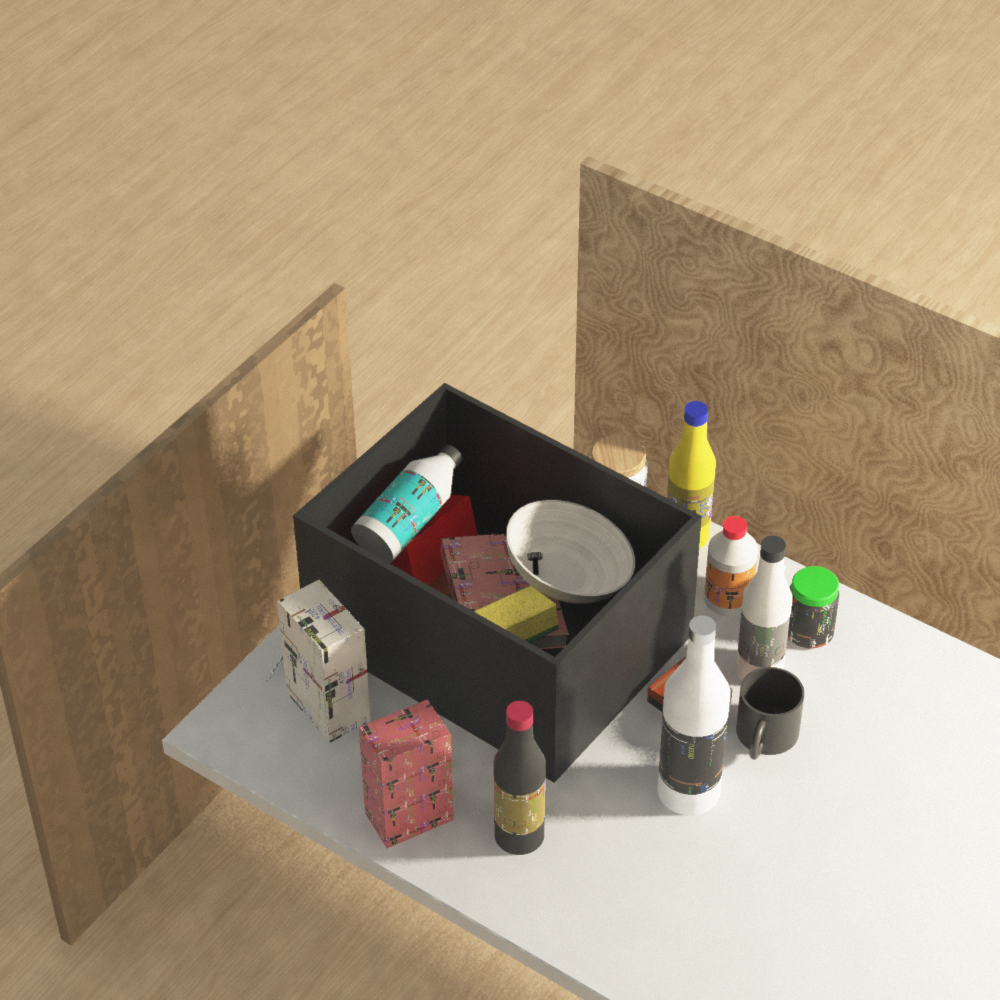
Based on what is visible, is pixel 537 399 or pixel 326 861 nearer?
pixel 326 861

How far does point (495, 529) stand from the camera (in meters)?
3.18

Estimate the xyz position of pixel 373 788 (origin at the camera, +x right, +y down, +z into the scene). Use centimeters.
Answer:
(-14.8, 33.8, 277.5)

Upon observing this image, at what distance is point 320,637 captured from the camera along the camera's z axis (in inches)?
111.11

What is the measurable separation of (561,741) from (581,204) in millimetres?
851

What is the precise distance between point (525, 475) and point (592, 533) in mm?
129

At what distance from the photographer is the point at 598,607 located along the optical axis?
3.08 meters

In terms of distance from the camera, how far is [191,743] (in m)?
2.93

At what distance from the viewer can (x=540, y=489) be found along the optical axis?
3060 millimetres

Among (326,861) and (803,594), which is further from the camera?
(326,861)

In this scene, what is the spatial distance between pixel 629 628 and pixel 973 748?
45.6cm

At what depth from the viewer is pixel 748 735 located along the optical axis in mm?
2907

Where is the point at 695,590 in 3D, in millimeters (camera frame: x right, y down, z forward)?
(247, 114, 2992)

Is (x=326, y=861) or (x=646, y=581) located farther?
(x=326, y=861)

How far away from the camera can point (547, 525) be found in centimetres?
299.4

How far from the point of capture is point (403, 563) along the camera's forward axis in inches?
118.32

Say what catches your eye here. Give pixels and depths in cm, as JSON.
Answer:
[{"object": "bottle", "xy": [519, 785], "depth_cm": 271.7}, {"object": "bowl", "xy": [570, 551], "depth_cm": 299.3}]

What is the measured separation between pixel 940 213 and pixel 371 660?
214.6 cm
